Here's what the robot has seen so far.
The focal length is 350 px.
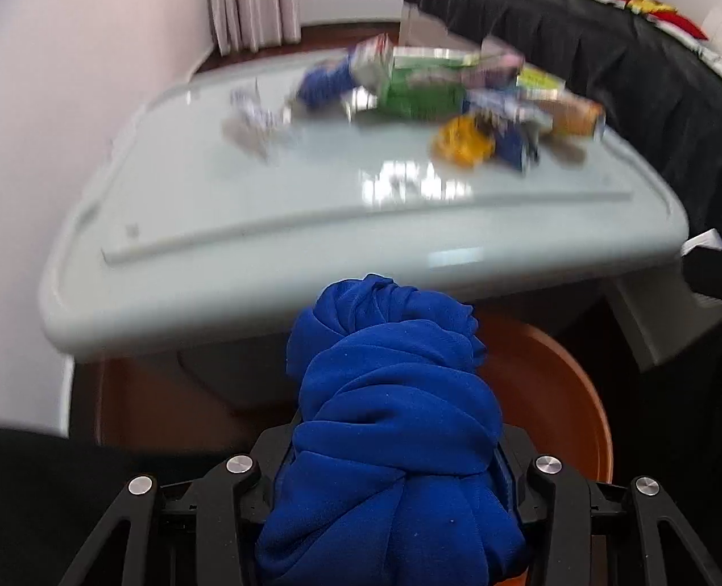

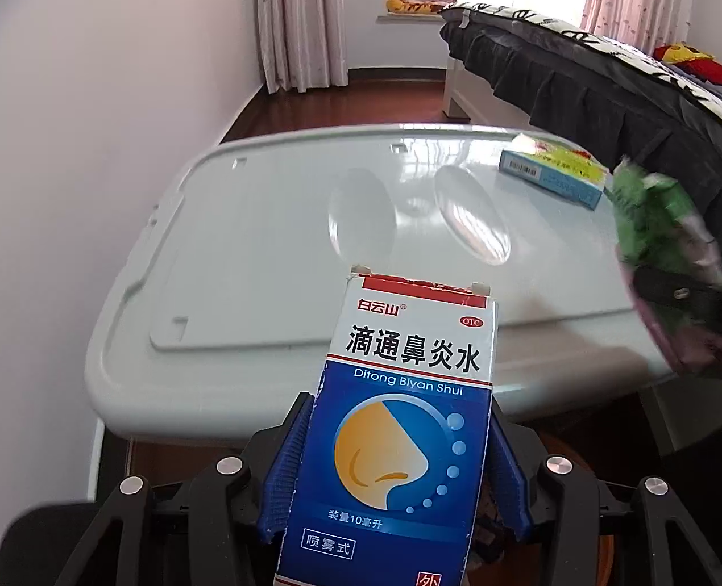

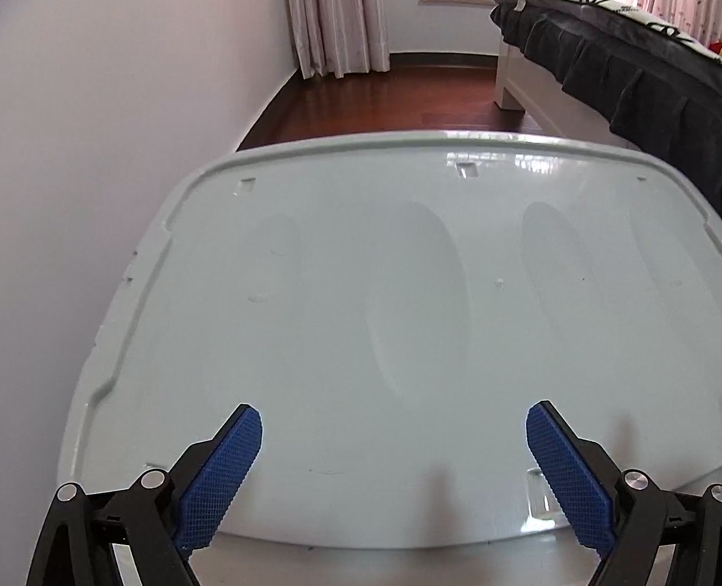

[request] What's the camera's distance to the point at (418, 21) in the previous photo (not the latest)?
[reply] 63.7 inches.
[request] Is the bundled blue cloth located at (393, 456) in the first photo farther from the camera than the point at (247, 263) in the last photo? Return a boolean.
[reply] False
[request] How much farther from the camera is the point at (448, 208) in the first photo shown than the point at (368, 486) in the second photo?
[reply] 6.5 inches.
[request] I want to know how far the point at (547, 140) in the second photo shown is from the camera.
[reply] 19.4 inches.
